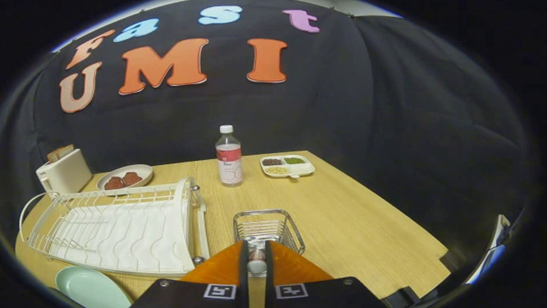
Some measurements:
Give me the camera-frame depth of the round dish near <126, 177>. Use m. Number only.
0.470

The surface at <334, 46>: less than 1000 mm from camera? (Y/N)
Y

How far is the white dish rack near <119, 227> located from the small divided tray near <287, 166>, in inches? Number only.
19.1

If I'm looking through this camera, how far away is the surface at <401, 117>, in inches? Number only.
27.4

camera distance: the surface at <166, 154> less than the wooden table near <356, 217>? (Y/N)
N

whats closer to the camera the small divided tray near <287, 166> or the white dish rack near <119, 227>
white dish rack

